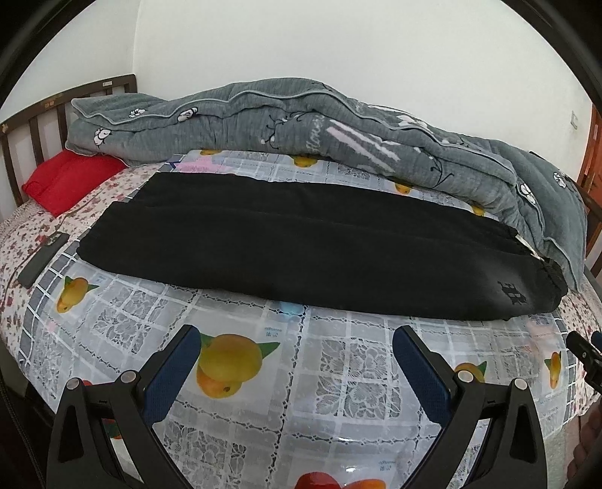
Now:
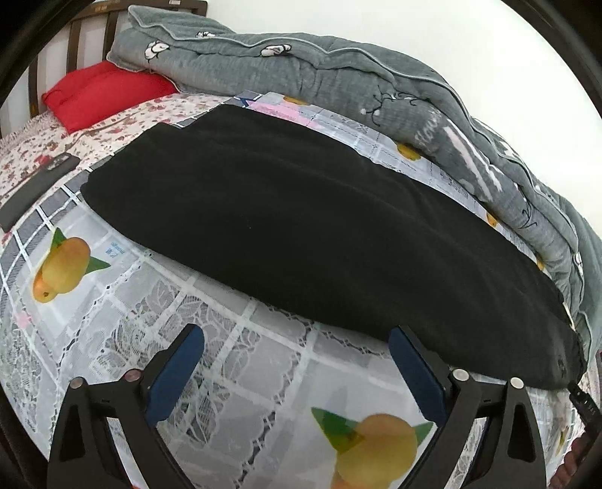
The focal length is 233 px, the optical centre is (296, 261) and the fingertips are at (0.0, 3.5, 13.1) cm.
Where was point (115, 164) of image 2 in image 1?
[93, 233]
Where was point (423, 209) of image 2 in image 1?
[308, 205]
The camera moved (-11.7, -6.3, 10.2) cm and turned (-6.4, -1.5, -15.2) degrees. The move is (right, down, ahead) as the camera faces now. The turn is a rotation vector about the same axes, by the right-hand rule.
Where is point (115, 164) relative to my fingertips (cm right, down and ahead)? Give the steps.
Same point in image 1: (93, 233)
Lens distortion: too large to triangulate
Estimated depth ≈ 14.3 cm
Right of the camera ≈ -15.7 cm
Down from the camera ≈ -8.4 cm
From the fingertips = (right, down, depth) - fingertips = (-15.7, -8.4, 14.3) - (0.0, 3.5, 13.1) = (-15.7, -11.9, 1.2) cm
Between the fingers? no
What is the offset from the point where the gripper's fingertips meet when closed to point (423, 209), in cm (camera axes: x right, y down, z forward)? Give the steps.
Same point in image 1: (308, 205)
Lens distortion: too large to triangulate
Estimated depth ≈ 28.1 cm
Right of the camera ≈ 17.5 cm
Down from the camera ≈ -7.2 cm
From the fingertips = (right, down, depth) - fingertips = (17.5, -7.2, 28.1) - (0.0, 3.5, 13.1) = (17.5, -10.7, 15.0) cm
Between the fingers? no
